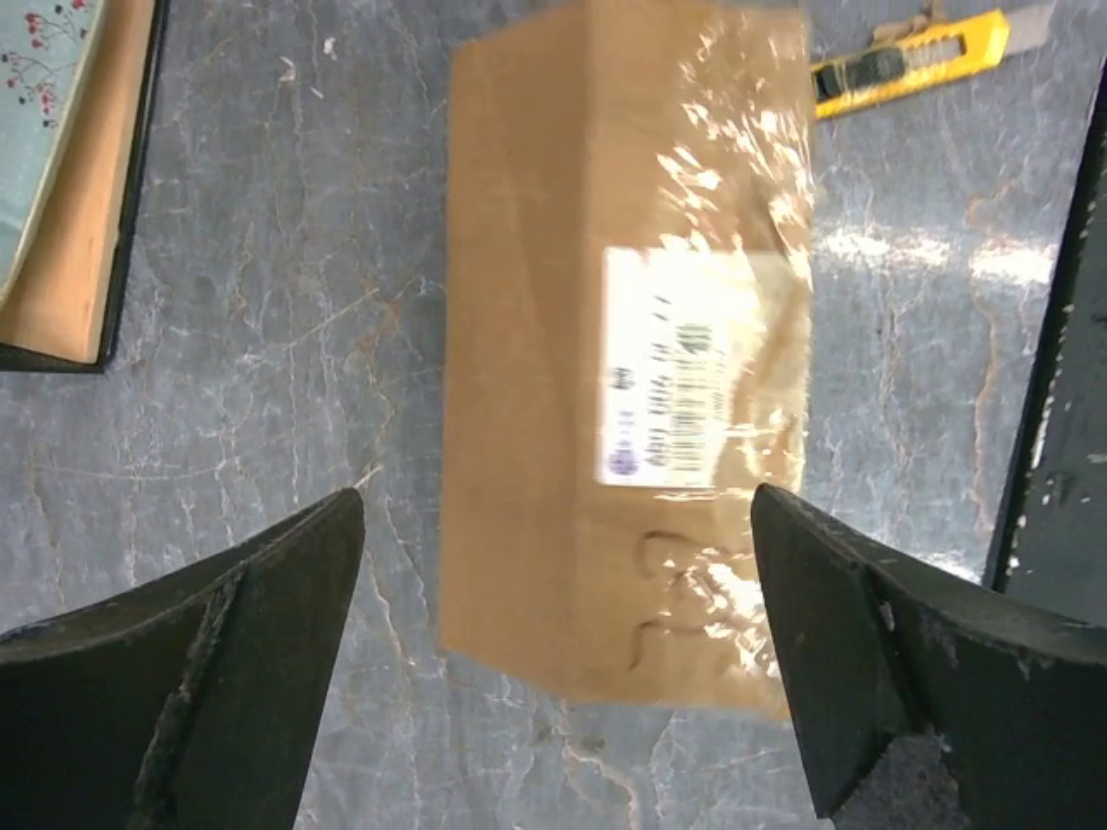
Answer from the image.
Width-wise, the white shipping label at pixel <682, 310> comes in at 44 mm.
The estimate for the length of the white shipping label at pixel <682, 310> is 74 mm.
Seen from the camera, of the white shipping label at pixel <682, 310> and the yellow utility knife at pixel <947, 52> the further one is the yellow utility knife.
